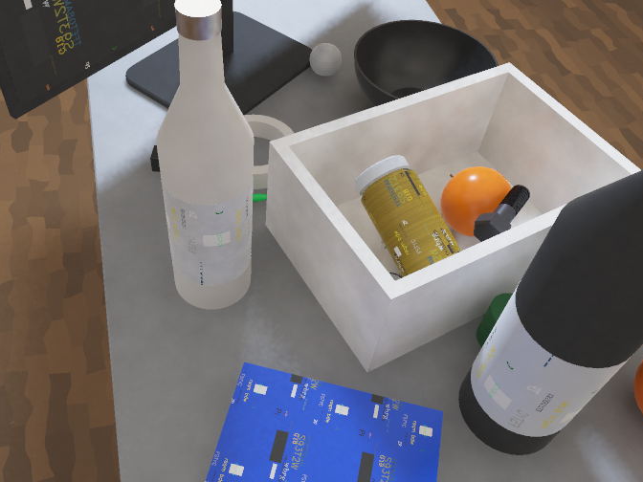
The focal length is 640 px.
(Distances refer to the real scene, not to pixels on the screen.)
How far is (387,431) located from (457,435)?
7.5 centimetres

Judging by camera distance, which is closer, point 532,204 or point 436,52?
point 532,204

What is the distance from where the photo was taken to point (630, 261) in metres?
0.375

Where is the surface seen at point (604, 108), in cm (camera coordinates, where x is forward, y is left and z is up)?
(205.4, -87.9, 41.3)

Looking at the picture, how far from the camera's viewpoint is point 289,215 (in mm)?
626

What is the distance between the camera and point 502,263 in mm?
575

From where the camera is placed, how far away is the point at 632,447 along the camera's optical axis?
0.576 meters

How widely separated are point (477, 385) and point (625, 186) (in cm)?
22.5

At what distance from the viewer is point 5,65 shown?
572 millimetres

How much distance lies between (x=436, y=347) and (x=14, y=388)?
1.003m

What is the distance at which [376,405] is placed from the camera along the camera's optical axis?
1.783ft

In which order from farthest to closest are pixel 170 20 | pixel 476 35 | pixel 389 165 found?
pixel 476 35
pixel 170 20
pixel 389 165

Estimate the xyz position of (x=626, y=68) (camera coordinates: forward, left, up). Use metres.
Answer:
(2.207, -1.017, 0.577)

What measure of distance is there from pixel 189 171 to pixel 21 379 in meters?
1.020

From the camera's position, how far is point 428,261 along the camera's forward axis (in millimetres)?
589

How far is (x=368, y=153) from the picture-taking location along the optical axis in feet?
2.232

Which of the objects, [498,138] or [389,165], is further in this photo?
[498,138]
